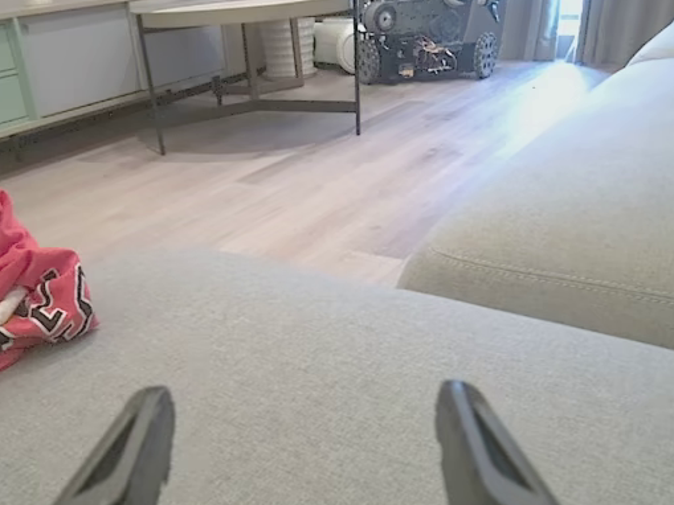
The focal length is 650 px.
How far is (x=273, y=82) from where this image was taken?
3416mm

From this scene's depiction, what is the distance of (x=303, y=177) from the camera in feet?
6.752

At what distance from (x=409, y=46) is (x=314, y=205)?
6.160ft

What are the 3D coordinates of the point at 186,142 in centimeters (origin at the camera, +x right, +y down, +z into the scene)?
(-57.7, -41.5, 254.1)

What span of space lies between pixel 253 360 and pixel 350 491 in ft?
0.439

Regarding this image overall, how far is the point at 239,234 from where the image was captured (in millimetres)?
1645

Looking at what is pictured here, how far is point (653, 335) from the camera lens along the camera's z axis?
559mm

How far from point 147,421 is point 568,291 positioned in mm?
556

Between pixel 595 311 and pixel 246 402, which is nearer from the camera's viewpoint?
pixel 246 402

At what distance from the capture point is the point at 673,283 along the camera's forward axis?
0.569m

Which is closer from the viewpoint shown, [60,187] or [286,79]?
[60,187]

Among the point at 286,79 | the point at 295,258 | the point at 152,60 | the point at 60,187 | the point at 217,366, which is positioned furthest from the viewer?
the point at 286,79

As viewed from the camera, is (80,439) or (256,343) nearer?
(80,439)

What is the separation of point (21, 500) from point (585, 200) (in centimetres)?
59.3

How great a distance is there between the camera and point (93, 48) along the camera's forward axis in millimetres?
2485

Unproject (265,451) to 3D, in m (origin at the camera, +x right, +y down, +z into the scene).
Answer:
(-0.036, 0.101, 0.319)

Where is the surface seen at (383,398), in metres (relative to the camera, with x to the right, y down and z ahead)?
(0.026, 0.081, 0.356)

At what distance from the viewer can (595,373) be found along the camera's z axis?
1.246ft

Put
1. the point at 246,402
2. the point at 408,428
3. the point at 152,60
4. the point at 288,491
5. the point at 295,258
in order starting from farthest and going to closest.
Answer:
the point at 152,60, the point at 295,258, the point at 246,402, the point at 408,428, the point at 288,491

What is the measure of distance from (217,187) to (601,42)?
247.2 cm

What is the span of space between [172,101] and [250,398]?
2936 millimetres

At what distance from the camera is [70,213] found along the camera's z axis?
187.1 centimetres

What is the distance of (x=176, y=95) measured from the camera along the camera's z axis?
309.3 centimetres
